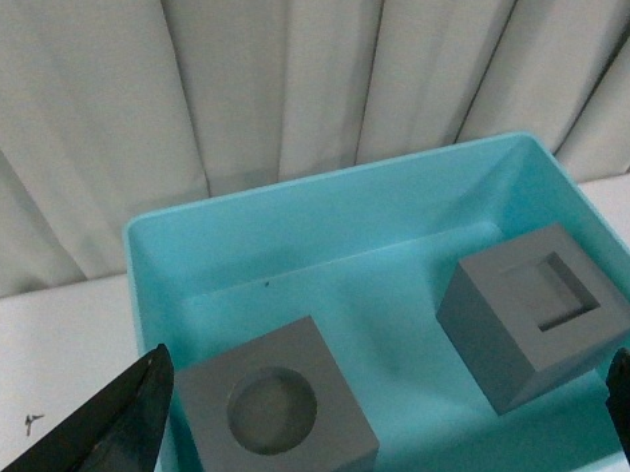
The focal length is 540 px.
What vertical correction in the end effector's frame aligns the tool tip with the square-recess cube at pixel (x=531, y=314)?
Down: 14.3 cm.
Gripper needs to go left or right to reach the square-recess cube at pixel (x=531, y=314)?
Right.
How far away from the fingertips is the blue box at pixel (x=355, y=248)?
Approximately 35.0 cm.
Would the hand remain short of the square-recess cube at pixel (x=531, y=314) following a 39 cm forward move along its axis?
No.
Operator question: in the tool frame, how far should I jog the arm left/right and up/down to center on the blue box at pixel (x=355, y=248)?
Right: 1.3 cm, down: 16.0 cm.
